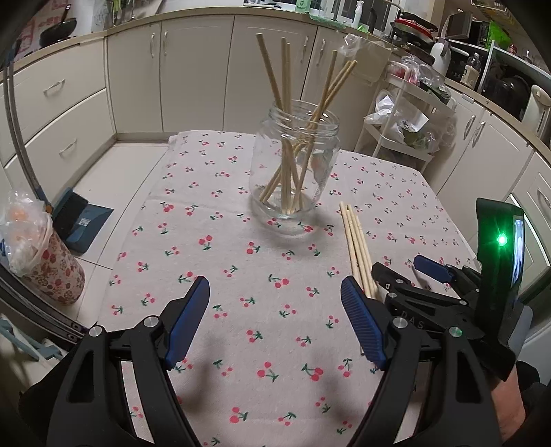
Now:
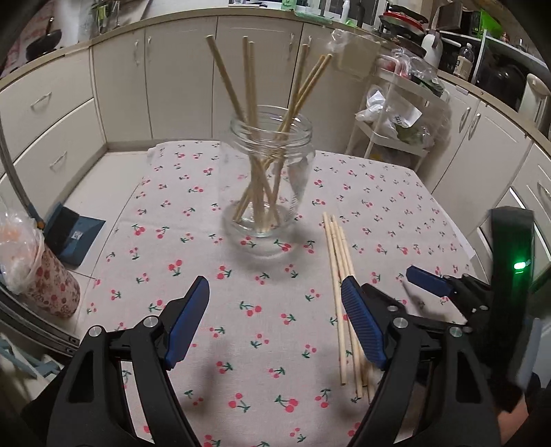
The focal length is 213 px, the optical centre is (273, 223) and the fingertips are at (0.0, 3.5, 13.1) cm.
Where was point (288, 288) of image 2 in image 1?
[312, 264]
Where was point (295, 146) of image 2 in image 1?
[323, 136]
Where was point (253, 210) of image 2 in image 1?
[281, 193]
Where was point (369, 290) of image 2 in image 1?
[381, 271]
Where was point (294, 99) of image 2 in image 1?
[324, 96]
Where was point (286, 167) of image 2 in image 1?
[311, 156]
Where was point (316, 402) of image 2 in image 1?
[339, 371]
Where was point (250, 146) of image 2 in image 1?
[285, 131]
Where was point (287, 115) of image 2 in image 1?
[317, 110]
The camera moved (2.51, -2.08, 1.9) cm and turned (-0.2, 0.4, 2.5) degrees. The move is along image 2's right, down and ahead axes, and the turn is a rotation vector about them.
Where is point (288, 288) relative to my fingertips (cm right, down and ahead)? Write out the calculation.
In image 1: (312, 264)
Lens distortion: small
Without the rotation = (312, 264) rotated by (0.2, -0.4, -2.5) degrees = (312, 261)
Disparity in y = 261 - 288 = -27 px
Pixels from centre = 261 - 223 = 38 px
Depth = (focal length * move down - pixels from centre * move ahead) / disparity = (213 * (-2.08) - 38 * 1.9) / (-27) = (-443.04 - 72.2) / (-27) = -515.24 / (-27) = 19.1 cm
Right of the camera ~ 1.4 cm
Down from the camera ~ 6.0 cm
Offset = (right, down, depth) - fingertips = (1.4, 6.0, 19.1) - (0.0, 3.5, 13.1) = (1.4, 2.5, 6.0) cm
Between the fingers? no
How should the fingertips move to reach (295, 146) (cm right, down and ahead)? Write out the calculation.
In image 1: (323, 136)
Lens distortion: too large to triangulate
Estimated depth ~ 15.1 cm
Right of the camera ~ 1.6 cm
Down from the camera ~ -5.7 cm
Offset = (right, down, depth) - fingertips = (1.6, -5.7, 15.1) - (0.0, 3.5, 13.1) = (1.6, -9.2, 2.0) cm
Between the fingers? no
